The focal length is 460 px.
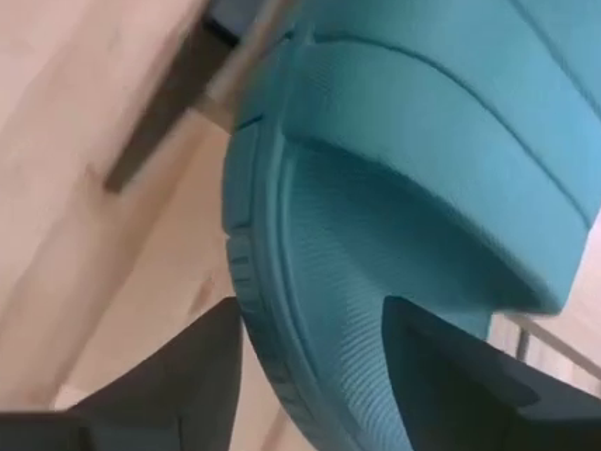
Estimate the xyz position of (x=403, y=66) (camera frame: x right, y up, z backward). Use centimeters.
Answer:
(2.5, 3.9, -11.4)

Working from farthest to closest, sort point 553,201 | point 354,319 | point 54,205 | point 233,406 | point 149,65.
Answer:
point 149,65 → point 54,205 → point 553,201 → point 354,319 → point 233,406

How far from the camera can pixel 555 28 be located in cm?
14.2

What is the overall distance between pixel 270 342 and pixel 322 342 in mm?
12

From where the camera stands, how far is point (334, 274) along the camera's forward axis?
0.114 meters

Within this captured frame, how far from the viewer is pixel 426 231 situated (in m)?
0.123

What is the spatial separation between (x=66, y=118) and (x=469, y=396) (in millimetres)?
249

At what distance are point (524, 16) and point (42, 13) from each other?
242mm

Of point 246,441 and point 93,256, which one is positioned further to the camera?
point 246,441

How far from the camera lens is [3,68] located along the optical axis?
0.231m

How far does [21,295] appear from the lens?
0.223 metres

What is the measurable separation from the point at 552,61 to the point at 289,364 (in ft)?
0.391

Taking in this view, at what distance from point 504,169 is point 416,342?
64 millimetres

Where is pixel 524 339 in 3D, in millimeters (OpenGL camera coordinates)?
(218, -112, -453)

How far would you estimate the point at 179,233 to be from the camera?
0.272m

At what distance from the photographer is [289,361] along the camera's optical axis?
104 mm

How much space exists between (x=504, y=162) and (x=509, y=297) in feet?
0.132

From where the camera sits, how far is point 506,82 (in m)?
0.129

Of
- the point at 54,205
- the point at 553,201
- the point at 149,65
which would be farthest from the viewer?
the point at 149,65

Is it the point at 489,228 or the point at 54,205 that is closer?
the point at 489,228

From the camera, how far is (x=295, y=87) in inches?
4.32

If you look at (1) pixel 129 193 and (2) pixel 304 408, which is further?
(1) pixel 129 193

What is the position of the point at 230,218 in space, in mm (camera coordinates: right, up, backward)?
(-17, 2, -109)
